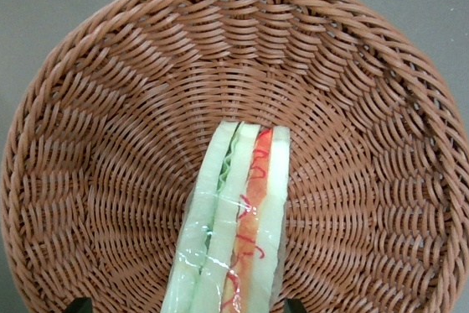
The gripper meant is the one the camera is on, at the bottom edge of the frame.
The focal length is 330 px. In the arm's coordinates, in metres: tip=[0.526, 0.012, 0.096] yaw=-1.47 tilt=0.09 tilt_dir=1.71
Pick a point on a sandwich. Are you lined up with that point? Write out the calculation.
Sandwich: at (225, 262)
Where the gripper would land: (190, 303)
Gap right in the picture: about 0.017 m
Gap up in the picture: about 0.023 m
Picture right, in the arm's axes = (cos(yaw), sin(yaw)) = (cos(-1.47), sin(-1.47)) = (0.101, -0.995)
Picture up, in the arm's axes = (-sin(yaw), cos(yaw)) = (0.995, 0.101)
Move = gap right * picture right + gap up * picture up = 0.017 * (0.101, -0.995) + 0.023 * (0.995, 0.101) = (0.025, -0.015) m
New position = tip + move = (0.526, 0.012) + (0.025, -0.015) = (0.551, -0.003) m
Length of the move = sqrt(0.025^2 + (-0.015)^2) = 0.029 m
Lined up (within 0.02 m)? 0.029 >= 0.02, so no
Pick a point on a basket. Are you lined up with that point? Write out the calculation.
Basket: at (95, 186)
Where the gripper would land: (190, 303)
Gap right in the picture: about -0.086 m
Gap up in the picture: about 0.048 m
Picture right, in the arm's axes = (cos(yaw), sin(yaw)) = (cos(-1.47), sin(-1.47)) = (0.101, -0.995)
Picture up, in the arm's axes = (-sin(yaw), cos(yaw)) = (0.995, 0.101)
Move = gap right * picture right + gap up * picture up = -0.086 * (0.101, -0.995) + 0.048 * (0.995, 0.101) = (0.039, 0.090) m
New position = tip + move = (0.526, 0.012) + (0.039, 0.090) = (0.565, 0.102) m
Length of the move = sqrt(0.039^2 + 0.090^2) = 0.098 m
Lined up (within 0.02 m)? 0.098 >= 0.02, so no
